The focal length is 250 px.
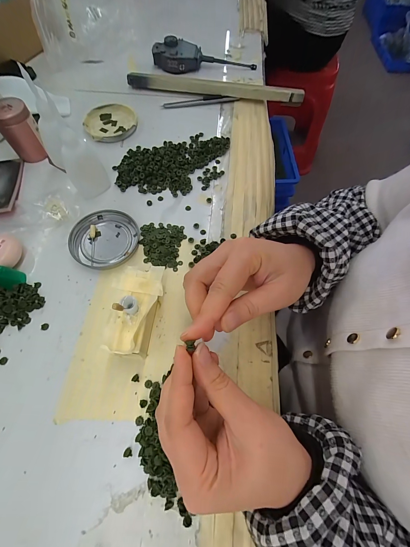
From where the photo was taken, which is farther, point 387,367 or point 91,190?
point 91,190

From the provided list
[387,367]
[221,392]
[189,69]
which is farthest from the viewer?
[189,69]

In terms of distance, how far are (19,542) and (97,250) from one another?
254mm

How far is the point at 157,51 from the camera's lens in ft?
1.463

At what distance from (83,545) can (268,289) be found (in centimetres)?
23.8

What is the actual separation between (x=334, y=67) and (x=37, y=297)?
147.3 centimetres

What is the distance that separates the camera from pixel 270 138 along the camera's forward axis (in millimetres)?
392

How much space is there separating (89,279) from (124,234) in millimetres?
67

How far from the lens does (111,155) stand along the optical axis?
36.9cm

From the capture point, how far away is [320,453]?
174 millimetres

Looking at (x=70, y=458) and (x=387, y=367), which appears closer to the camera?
(x=387, y=367)

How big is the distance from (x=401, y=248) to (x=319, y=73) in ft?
4.076

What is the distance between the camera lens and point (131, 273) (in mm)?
248

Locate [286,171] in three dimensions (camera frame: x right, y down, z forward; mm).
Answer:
(320, -397, 972)

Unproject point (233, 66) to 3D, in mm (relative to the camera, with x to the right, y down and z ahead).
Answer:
(54, -393, 472)

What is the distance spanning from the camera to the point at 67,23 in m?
0.443

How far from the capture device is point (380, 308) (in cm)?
20.9

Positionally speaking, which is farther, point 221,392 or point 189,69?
point 189,69

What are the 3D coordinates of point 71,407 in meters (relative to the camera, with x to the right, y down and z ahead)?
(-0.121, 0.121, 0.225)

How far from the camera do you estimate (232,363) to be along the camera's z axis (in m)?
0.244

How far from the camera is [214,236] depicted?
1.007ft

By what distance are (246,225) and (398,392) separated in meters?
0.216

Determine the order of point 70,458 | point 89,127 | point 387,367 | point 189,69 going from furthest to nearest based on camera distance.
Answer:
point 189,69 > point 89,127 > point 70,458 > point 387,367
